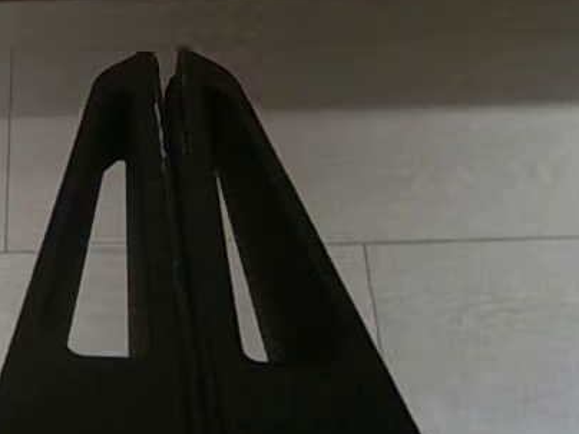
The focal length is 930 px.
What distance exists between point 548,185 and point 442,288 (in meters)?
0.132

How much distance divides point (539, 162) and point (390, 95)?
131mm

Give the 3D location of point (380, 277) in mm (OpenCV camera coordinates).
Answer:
(67, 45, 773)

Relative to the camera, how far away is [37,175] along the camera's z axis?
759mm

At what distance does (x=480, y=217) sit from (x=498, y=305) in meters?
0.073

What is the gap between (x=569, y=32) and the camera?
2.918 feet

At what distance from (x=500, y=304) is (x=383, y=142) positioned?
0.515 ft

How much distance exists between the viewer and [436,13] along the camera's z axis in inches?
34.59

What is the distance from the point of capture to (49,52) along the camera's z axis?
806mm

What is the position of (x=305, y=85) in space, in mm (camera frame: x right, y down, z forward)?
(13, -116, 831)

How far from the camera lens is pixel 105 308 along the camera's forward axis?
27.60 inches

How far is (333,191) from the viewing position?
31.31 inches

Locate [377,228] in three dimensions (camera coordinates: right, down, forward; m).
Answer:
(0.067, 0.007, 0.789)

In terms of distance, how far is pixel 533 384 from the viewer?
0.760 metres

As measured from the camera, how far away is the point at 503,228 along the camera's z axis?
2.645ft

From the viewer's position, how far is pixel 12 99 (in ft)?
2.571
